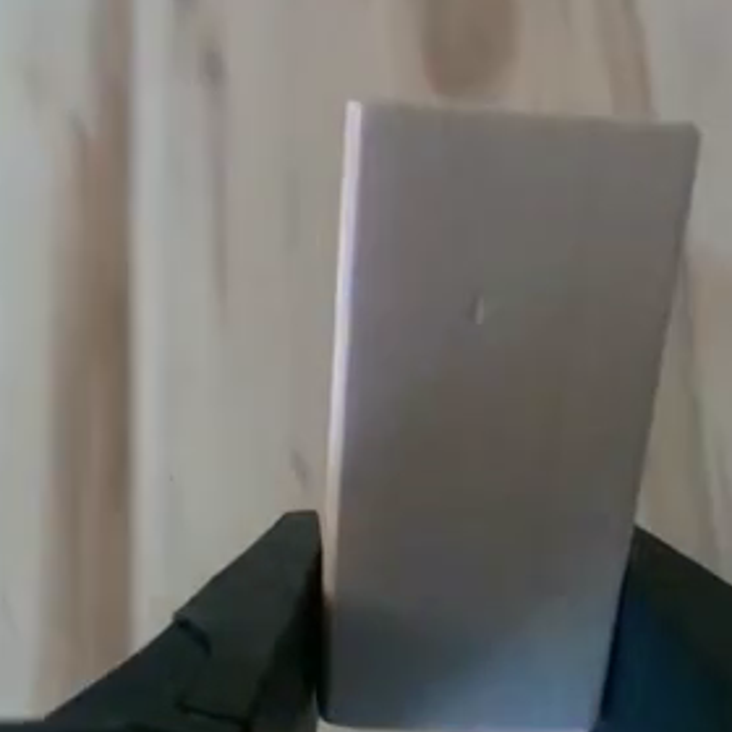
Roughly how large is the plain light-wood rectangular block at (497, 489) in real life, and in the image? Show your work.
True size ≈ 5.9 cm
Opposite edges: (481, 729), (523, 116)
Size in pixels = √((523 - 481)² + (729 - 116)²) = 614 px
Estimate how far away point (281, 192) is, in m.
0.158
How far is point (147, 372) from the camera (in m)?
0.157
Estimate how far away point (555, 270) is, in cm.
7.2
